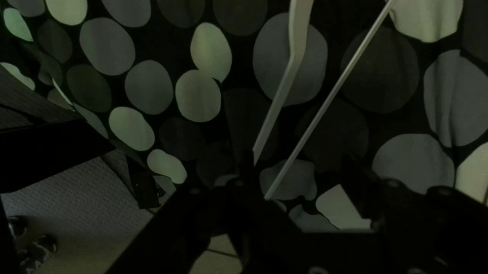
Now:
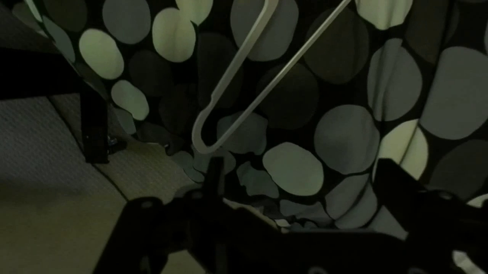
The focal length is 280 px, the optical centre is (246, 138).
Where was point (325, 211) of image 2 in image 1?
hidden
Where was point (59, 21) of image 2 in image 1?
[87, 106]
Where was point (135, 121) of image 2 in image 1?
[175, 184]
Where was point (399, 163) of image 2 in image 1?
[486, 192]
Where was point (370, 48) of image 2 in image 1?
[419, 65]
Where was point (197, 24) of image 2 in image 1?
[220, 81]
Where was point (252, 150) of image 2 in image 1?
[302, 194]
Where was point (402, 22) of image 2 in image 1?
[455, 30]
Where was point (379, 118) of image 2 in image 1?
[448, 144]
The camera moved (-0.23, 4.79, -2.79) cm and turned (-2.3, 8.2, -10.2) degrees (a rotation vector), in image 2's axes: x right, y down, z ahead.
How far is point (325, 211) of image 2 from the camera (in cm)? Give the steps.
Match in image 1: hidden, so can't triangulate
Depth by eye: about 39.7 cm
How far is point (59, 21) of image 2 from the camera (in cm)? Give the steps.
Match in image 1: (87, 106)
Lens distortion: small
With the camera's turn undone = (87, 106) rotated by (2.3, -8.2, 10.2) degrees = (38, 56)
Disparity in y = 56 - 21 = 35 px
Pixels from centre = 56 - 138 = -82 px
Depth = (focal length * move down - pixels from centre * move ahead) / disparity = (280 * 4.79 - (-82) * (-2.79)) / 35 = (1341.2 - 228.78) / 35 = 1112.42 / 35 = 31.8 cm
